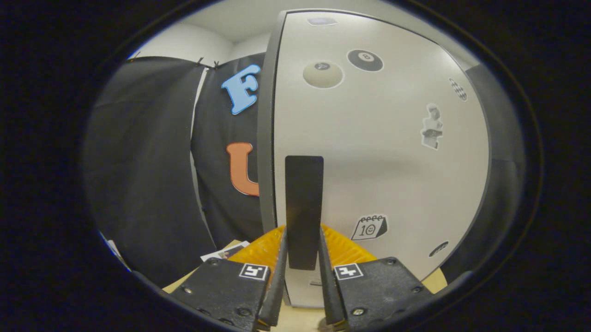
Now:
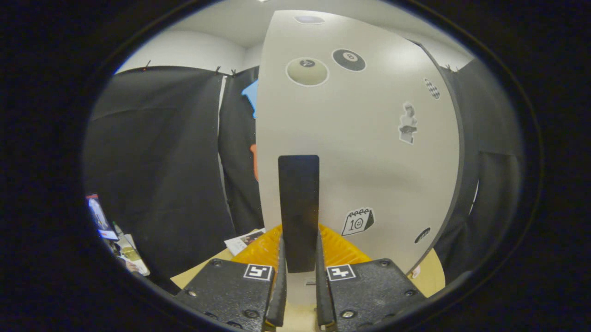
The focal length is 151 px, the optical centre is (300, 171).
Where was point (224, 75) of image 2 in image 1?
[206, 67]
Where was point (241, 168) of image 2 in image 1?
[216, 171]
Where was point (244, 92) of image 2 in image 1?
[224, 85]
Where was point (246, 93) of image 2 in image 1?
[226, 86]
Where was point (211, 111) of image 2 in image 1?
[187, 105]
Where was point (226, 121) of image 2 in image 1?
[201, 117]
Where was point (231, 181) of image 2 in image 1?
[205, 185]
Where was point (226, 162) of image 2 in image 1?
[199, 164]
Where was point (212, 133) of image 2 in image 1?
[185, 131]
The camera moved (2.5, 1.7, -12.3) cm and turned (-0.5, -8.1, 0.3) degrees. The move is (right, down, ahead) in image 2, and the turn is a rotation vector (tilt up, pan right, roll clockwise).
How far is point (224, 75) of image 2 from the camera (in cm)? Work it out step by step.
Match in image 1: (206, 67)
Lens distortion: too large to triangulate
Depth ≈ 95.0 cm
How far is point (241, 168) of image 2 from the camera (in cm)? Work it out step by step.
Match in image 1: (216, 171)
Lens distortion: too large to triangulate
Depth ≈ 97.5 cm
